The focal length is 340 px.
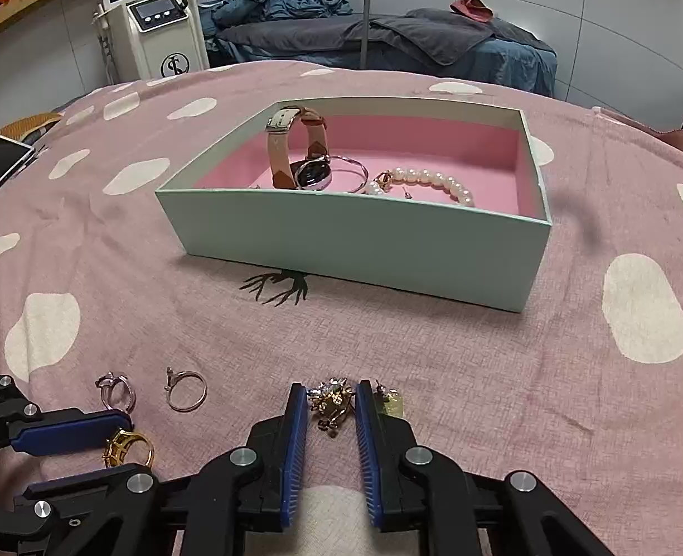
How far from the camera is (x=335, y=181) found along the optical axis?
239 millimetres

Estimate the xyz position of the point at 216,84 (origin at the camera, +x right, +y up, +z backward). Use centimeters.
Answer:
(-19.8, 31.7, -46.5)

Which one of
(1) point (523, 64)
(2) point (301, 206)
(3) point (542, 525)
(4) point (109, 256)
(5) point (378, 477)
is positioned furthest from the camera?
(1) point (523, 64)

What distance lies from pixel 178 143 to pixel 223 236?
21.7cm

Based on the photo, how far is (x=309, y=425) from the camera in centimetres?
11.5

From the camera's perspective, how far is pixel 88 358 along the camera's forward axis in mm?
141

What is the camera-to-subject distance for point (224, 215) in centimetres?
16.4

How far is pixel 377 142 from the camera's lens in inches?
10.23

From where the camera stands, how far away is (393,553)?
7.6 cm

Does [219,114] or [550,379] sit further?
[219,114]

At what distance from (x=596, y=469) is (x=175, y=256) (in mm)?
241

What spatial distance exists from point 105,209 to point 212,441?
0.237 metres

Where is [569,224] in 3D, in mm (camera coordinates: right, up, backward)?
(141, 36, -176)

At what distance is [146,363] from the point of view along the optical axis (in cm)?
14.1

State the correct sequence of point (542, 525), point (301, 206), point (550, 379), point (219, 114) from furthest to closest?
point (219, 114) → point (301, 206) → point (550, 379) → point (542, 525)

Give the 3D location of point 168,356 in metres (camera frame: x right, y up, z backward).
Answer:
(-0.082, -0.036, -0.144)

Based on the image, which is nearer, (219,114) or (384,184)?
(384,184)

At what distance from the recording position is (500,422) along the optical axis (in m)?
0.105

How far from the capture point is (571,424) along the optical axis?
0.097m

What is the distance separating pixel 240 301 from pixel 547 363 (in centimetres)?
14.4

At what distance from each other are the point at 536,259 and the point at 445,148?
156 millimetres

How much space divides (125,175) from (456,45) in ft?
2.560

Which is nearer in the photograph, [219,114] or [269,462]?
[269,462]
